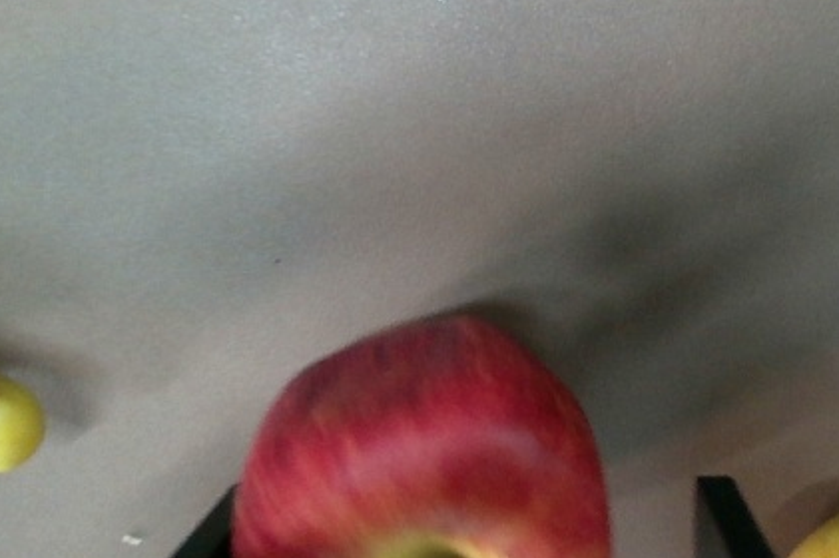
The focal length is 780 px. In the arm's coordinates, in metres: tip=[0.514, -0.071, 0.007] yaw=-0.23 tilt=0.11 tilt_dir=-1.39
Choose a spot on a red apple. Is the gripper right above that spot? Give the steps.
Red apple: pixel (423, 513)
Where the gripper would land: (487, 501)
Error right in the picture: about -0.009 m
Error up in the picture: about 0.026 m
Picture right, in the arm's axes = (cos(yaw), sin(yaw)) = (cos(-0.23), sin(-0.23)) = (0.974, -0.228)
Picture up, in the arm's axes = (-sin(yaw), cos(yaw)) = (0.228, 0.974)
Move = error right * picture right + error up * picture up = -0.009 * (0.974, -0.228) + 0.026 * (0.228, 0.974) = (-0.003, 0.027) m
Target = tip + move = (0.514, -0.071) + (-0.003, 0.027) = (0.511, -0.044) m
Distance to move = sqrt((-0.003)^2 + 0.027^2) = 0.027 m
Lined up (within 0.02 m)? 0.027 >= 0.02, so no
